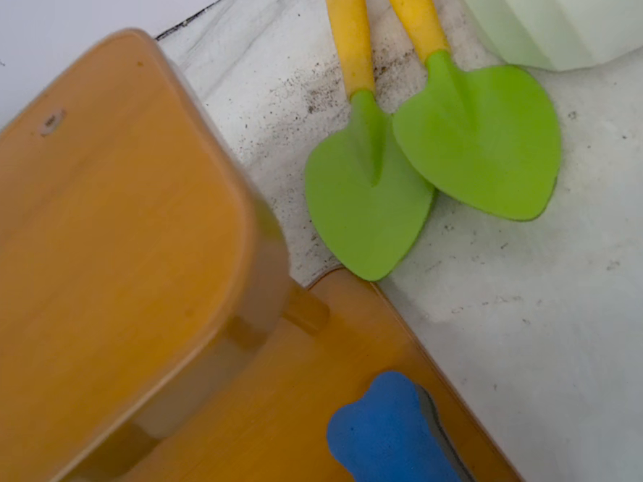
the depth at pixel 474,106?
Around 237 mm.
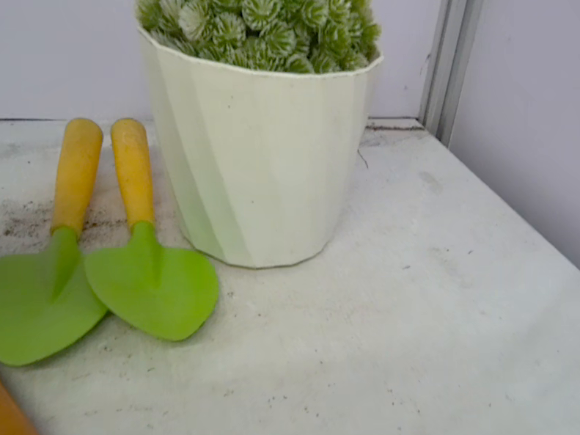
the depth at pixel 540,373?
Around 263 mm.
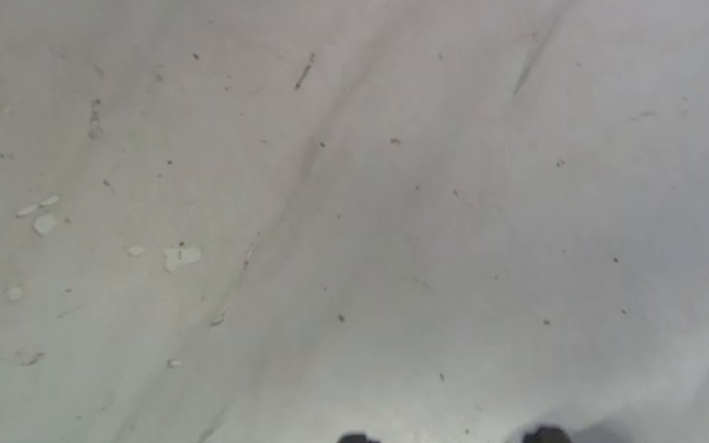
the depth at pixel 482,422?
Around 150 mm.
